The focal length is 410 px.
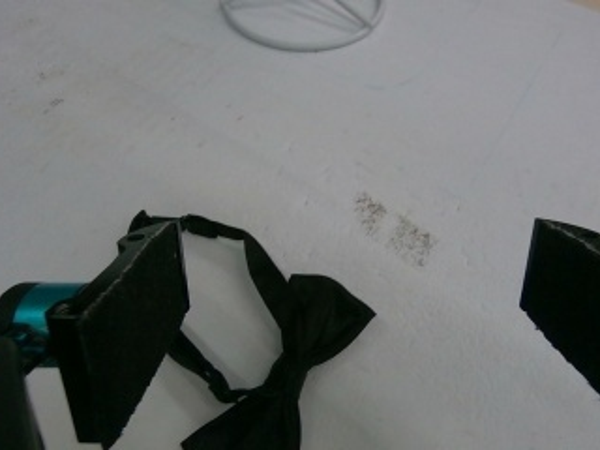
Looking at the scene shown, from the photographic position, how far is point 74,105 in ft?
0.92

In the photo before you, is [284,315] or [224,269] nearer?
[284,315]

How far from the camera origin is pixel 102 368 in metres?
0.07

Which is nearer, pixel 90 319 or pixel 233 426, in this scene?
pixel 90 319

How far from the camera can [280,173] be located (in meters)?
0.25

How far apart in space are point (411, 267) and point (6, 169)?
24.6 centimetres

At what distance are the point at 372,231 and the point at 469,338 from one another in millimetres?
73

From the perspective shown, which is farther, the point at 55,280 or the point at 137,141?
the point at 137,141

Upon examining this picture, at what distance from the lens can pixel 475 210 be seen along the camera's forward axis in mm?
231

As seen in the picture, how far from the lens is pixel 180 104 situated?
279mm

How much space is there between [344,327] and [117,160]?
6.82 inches

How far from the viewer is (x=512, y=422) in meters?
0.17

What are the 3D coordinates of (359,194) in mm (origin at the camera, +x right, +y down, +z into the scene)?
(35, -18, 238)

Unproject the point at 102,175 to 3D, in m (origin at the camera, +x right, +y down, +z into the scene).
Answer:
(-0.119, -0.030, 0.247)

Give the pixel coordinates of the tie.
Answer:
[276, 362]

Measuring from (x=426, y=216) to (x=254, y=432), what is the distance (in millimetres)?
142

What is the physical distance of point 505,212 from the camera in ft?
0.76

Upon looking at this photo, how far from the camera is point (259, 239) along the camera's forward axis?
0.732 feet
